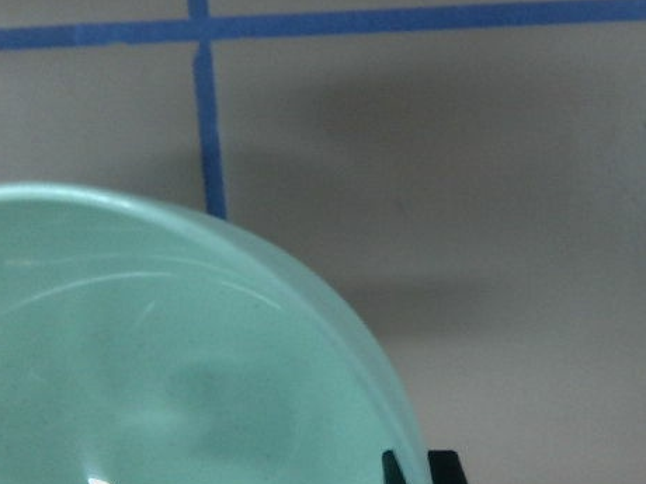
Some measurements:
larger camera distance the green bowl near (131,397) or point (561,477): point (561,477)
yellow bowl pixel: can't see any yellow bowl
